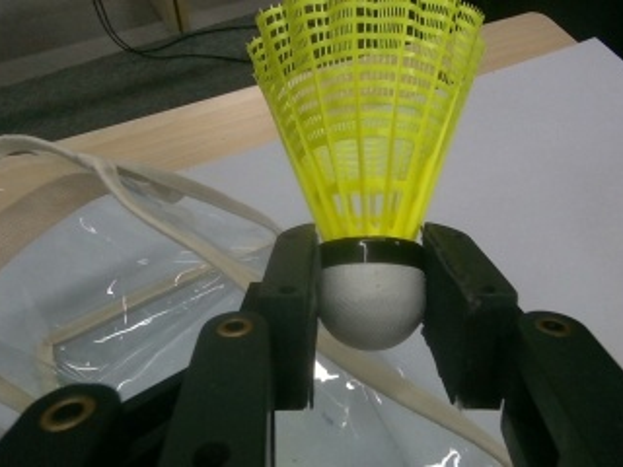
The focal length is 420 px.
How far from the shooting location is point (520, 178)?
0.448 m

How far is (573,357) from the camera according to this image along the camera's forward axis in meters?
0.062

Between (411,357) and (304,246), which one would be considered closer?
(304,246)

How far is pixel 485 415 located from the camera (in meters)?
0.324

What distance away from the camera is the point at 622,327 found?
1.218ft

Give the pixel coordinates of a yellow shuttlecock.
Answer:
(366, 125)

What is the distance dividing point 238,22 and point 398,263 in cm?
173.9

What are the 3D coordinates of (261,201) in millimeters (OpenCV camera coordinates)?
(-47, -31, 407)

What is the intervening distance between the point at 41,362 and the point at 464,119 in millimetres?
469

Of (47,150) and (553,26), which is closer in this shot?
(47,150)

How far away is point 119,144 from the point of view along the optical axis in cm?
45.0

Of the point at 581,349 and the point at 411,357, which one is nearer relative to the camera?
the point at 581,349

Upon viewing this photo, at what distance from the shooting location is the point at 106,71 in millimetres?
1413

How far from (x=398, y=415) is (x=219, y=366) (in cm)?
29.7

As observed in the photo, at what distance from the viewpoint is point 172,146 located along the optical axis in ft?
1.489

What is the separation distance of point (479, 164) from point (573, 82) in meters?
0.218

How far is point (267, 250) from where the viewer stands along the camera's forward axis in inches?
14.73

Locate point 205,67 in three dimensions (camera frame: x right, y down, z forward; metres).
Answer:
(-0.365, -0.576, 1.474)
